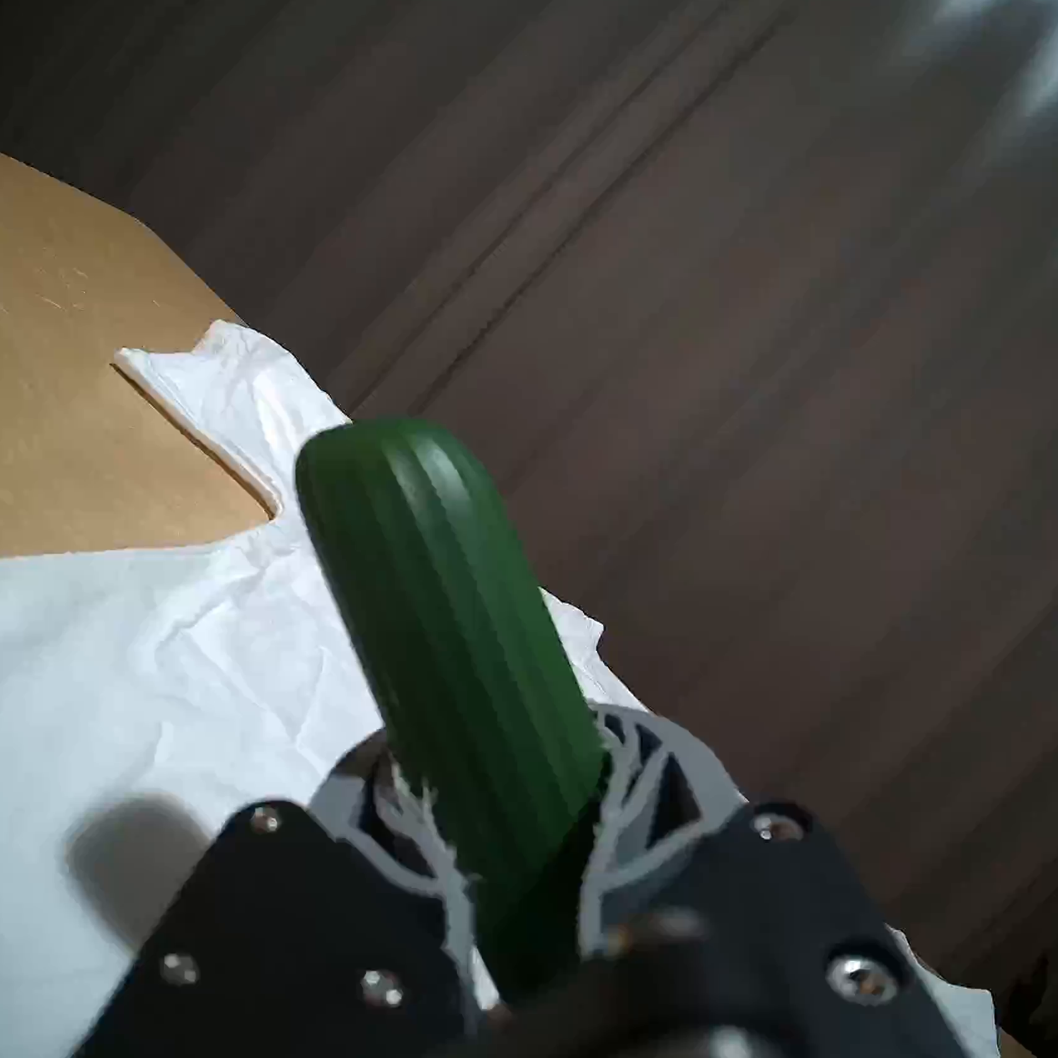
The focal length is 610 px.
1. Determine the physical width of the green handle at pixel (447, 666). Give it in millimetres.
29
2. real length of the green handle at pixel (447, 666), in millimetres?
72
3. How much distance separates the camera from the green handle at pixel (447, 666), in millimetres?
87
